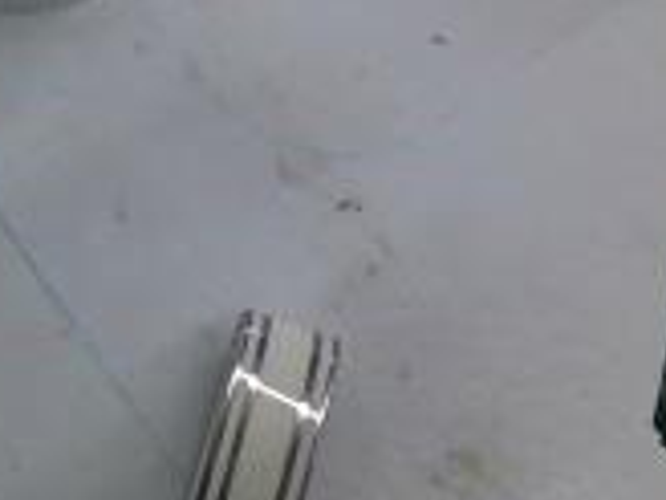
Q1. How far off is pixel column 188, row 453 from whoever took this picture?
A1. 15.9cm

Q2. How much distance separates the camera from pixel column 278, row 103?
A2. 19.1cm

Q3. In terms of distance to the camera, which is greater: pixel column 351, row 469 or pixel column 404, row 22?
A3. Pixel column 404, row 22

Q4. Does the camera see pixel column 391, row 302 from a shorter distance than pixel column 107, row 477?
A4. No

